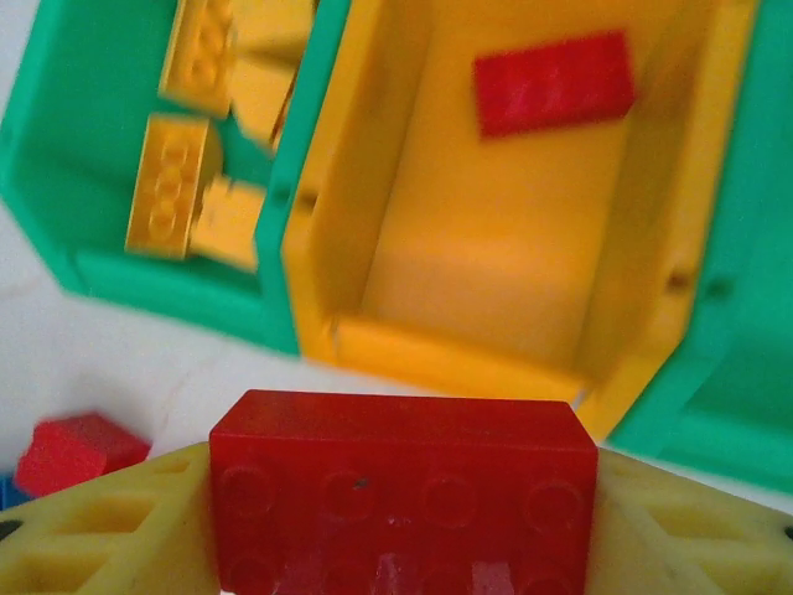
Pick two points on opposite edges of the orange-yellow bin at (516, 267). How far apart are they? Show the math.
Real size ≈ 11.9 cm
Edge pixels: (314, 140), (706, 225)
Apparent size = √((706 − 314)² + (225 − 140)²) = 401 px
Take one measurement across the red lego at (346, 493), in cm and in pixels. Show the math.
Real size ≈ 5.9 cm
Edge pixels: (213, 493), (592, 493)
Apparent size = 592 − 213 = 379 px
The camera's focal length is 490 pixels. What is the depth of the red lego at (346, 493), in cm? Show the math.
Depth = focal length × real size / apparent size = 490 × 5.9 / 379 = 7.6 cm
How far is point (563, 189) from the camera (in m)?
0.217
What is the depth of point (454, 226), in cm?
22.4
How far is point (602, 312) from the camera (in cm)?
18.6
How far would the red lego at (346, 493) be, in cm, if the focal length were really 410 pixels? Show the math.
Depth = focal length × real size / apparent size = 410 × 5.9 / 379 = 6.4 cm
